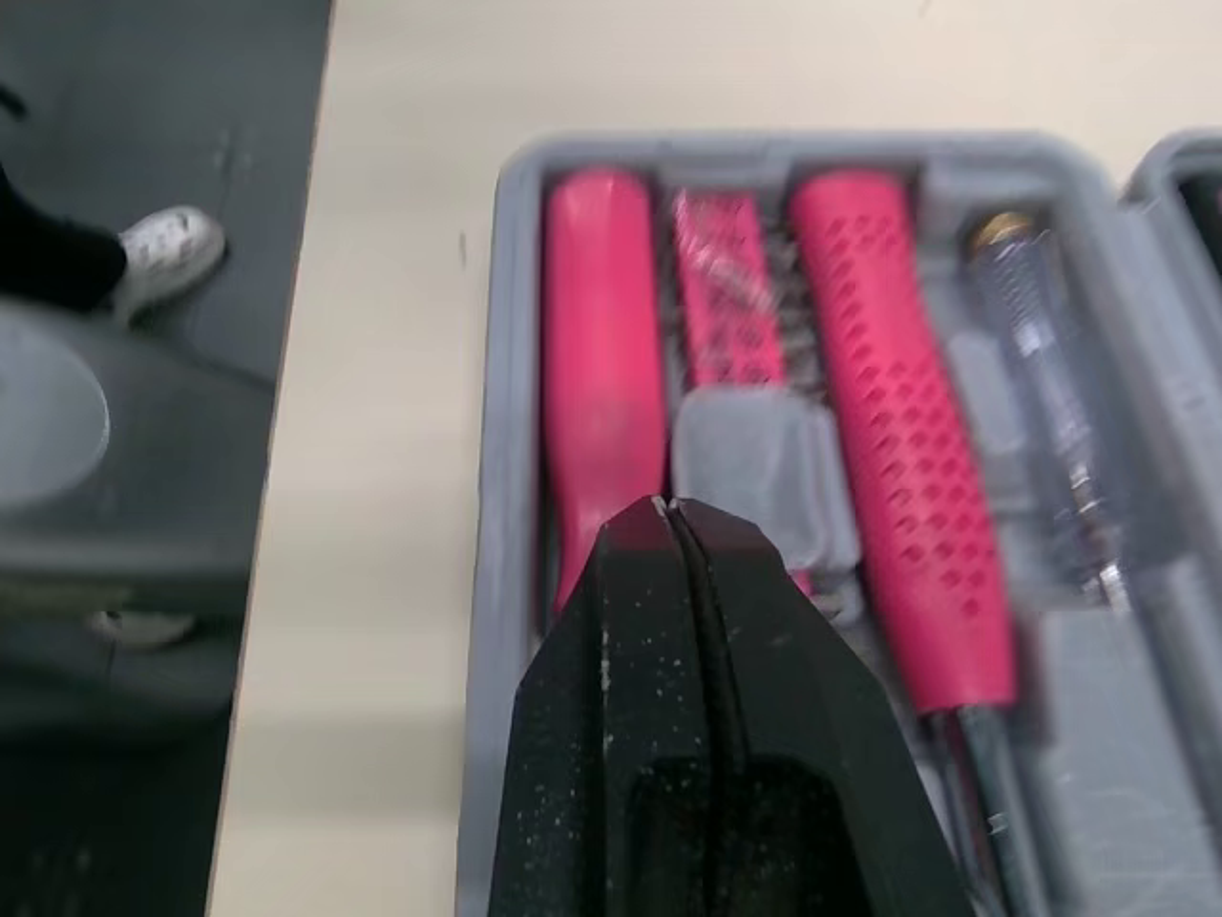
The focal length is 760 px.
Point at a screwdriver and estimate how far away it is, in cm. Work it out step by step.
Pixel: (923, 514)
Opposite edges: (863, 559), (992, 532)
Span in the image = √((992 − 863)² + (559 − 532)²) = 132 px
True span ≈ 2.0 cm
Depth = focal length × true span / span in the image = 760 × 2.0 / 132 = 11.5 cm
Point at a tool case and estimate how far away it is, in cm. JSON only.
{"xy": [1117, 715], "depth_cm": 10.7}
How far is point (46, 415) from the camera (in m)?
0.212
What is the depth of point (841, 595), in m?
0.118
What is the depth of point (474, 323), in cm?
15.9
